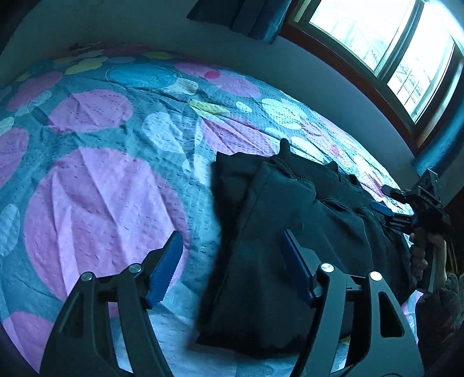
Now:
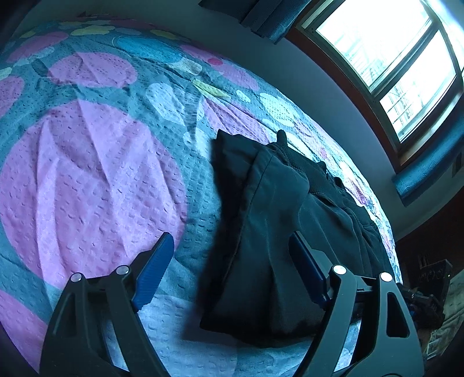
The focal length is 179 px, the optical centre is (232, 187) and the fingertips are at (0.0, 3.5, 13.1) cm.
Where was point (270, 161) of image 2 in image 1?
[268, 180]
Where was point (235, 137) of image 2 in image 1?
[234, 157]
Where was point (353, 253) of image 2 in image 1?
[363, 260]
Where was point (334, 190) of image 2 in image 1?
[348, 190]
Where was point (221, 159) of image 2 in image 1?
[219, 184]
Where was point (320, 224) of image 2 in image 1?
[326, 235]
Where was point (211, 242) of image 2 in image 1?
[212, 267]
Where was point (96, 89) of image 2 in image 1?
[95, 133]
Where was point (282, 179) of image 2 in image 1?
[281, 195]
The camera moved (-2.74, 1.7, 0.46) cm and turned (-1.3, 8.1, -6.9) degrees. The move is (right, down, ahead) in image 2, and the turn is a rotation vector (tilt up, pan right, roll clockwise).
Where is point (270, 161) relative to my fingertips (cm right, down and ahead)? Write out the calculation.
Match in image 1: (268, 180)
Lens distortion: small
With the camera's turn undone = (268, 180) rotated by (1.3, -8.1, 6.9) degrees = (243, 179)
Disparity in x = 243 - 270 = -27 px
Pixels from centre = 243 - 232 = 11 px
Depth = (focal length × move right - pixels from centre × move ahead) / disparity = (179 × (-2.74) - 11 × 0.46) / (-27) = (-490.46 - 5.06) / (-27) = -495.52 / (-27) = 18.4 cm
Right of the camera = (x - centre x) × depth / focal length = (270 - 232) × 18.4 / 179 = 3.9 cm
Down from the camera = (y - centre y) × depth / focal length = (161 - 187) × 18.4 / 179 = -2.7 cm
From the fingertips = (right, down, depth) - fingertips = (3.9, -2.7, 18.4) - (0.0, 3.5, 13.1) = (3.9, -6.2, 5.3) cm
If I closed now, would that point be between the fingertips? no
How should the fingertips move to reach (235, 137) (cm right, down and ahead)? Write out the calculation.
Match in image 1: (234, 157)
Lens distortion: small
With the camera's turn undone = (234, 157) rotated by (1.3, -8.1, 6.9) degrees = (212, 152)
Disparity in x = 212 - 235 = -23 px
Pixels from centre = 212 - 232 = -20 px
Depth = (focal length × move right - pixels from centre × move ahead) / disparity = (179 × (-2.74) - (-20) × 0.46) / (-23) = (-490.46 - (-9.2)) / (-23) = -481.26 / (-23) = 20.9 cm
Right of the camera ≈ 0.4 cm
Down from the camera ≈ -6.1 cm
From the fingertips = (right, down, depth) - fingertips = (0.4, -6.1, 20.9) - (0.0, 3.5, 13.1) = (0.4, -9.6, 7.8) cm
If I closed now, would that point be between the fingertips? no
